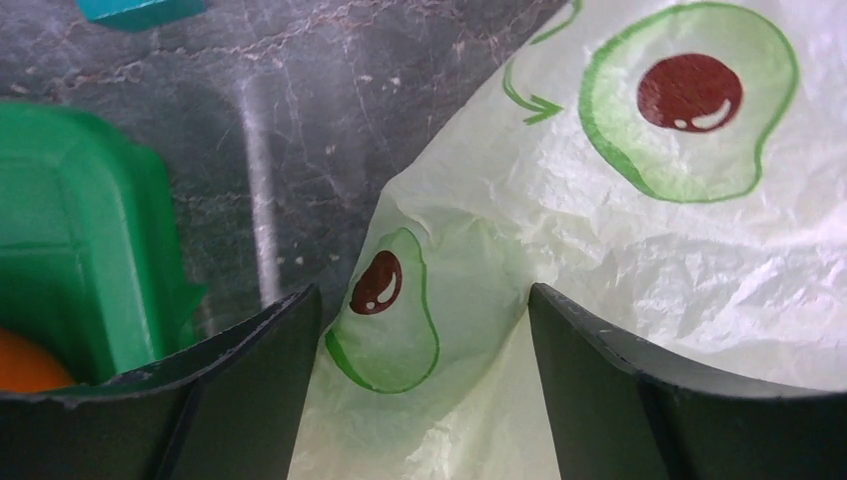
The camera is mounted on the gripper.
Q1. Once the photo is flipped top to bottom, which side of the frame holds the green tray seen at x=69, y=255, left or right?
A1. left

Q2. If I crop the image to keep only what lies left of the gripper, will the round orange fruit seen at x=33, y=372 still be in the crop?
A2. yes

